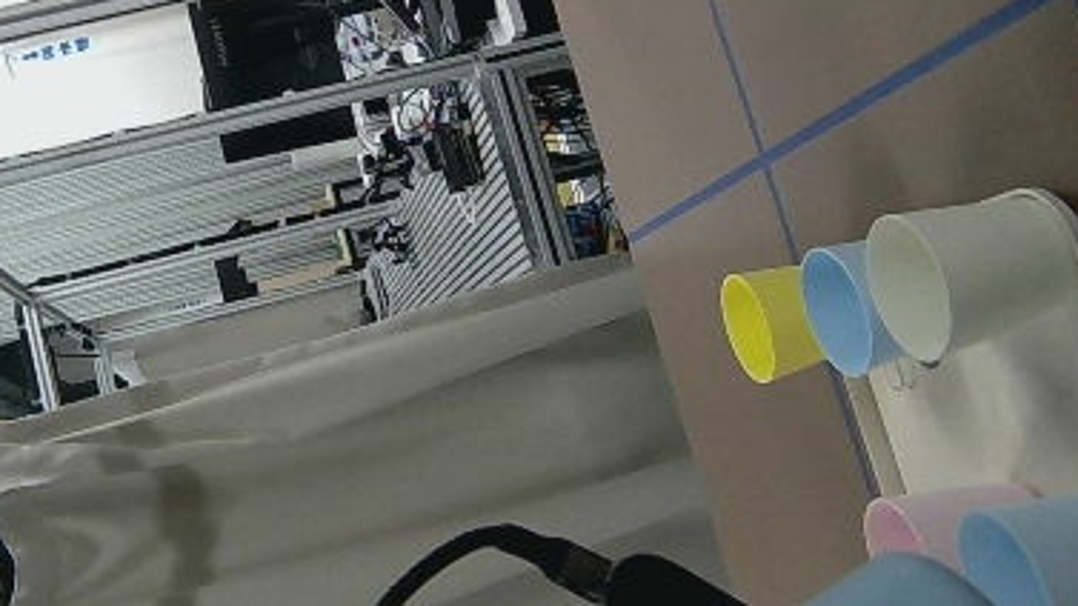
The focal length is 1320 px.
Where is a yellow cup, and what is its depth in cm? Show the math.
Location: (762, 304)
Opposite edges: (755, 273), (783, 375)
Span in pixels = √((783 − 755)² + (375 − 273)²) = 106 px
True span ≈ 7.0 cm
Depth = focal length × true span / span in pixels = 1320 × 7.0 / 106 = 87.2 cm
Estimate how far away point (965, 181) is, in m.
0.756
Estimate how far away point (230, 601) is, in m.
1.899
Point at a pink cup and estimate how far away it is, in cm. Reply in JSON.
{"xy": [907, 524], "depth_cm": 75.5}
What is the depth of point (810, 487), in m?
1.087
